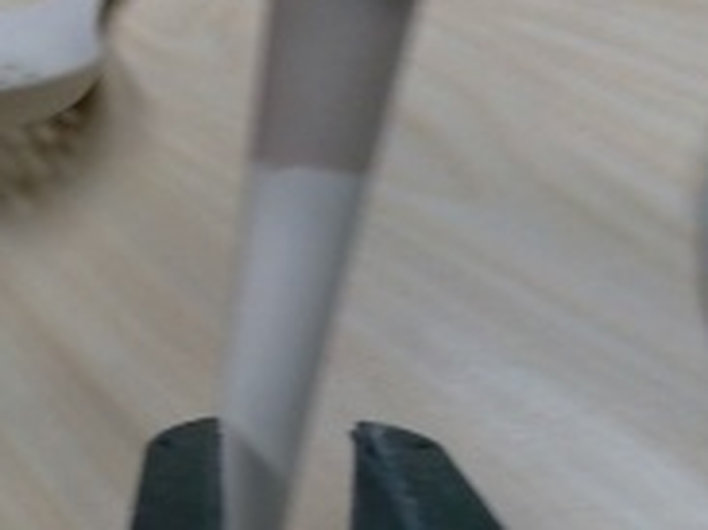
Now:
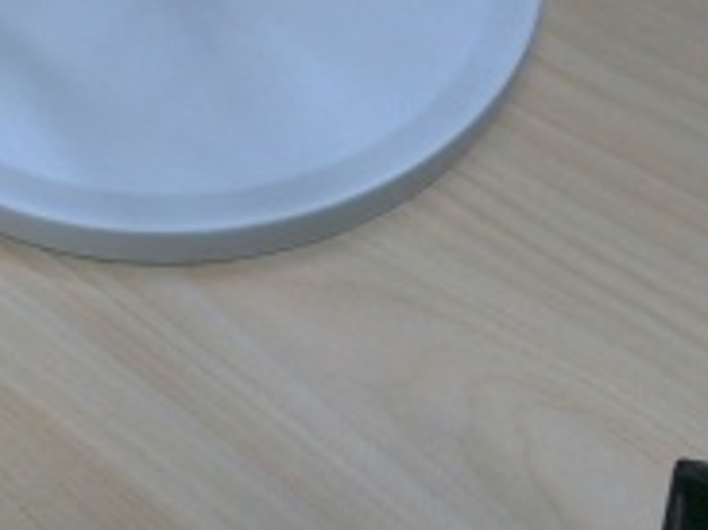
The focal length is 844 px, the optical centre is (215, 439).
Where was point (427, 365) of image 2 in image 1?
out of view
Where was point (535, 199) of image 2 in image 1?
out of view
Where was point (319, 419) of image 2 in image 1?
out of view
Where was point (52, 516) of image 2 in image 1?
out of view
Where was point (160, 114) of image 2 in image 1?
out of view
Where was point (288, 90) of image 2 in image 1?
out of view
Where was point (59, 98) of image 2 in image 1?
out of view
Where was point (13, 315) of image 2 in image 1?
out of view
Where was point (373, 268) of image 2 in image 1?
out of view
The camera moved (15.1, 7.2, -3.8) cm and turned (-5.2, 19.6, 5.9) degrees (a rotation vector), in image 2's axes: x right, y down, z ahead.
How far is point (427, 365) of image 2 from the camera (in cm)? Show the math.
Match in image 1: out of view, so can't triangulate
Depth ≈ 19.9 cm
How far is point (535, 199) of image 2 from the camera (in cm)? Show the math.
Match in image 1: out of view, so can't triangulate
Depth ≈ 21.7 cm
